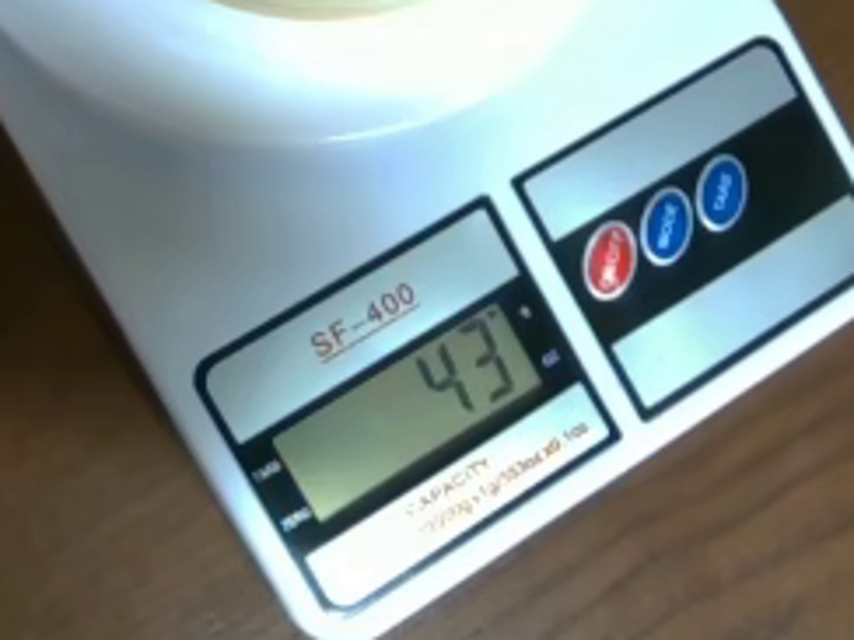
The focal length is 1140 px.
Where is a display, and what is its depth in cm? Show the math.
Position in the image: (425, 400)
Endpoints: (296, 481), (518, 341)
Span in pixels = √((518 - 296)² + (481 - 341)²) = 262 px
Real span ≈ 5.1 cm
Depth = focal length · real span / span in pixels = 1140 · 5.1 / 262 = 22.2 cm
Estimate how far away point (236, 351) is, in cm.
21.2
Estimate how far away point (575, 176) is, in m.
0.228
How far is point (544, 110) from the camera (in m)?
0.228
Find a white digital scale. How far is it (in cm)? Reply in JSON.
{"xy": [446, 299], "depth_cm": 22.1}
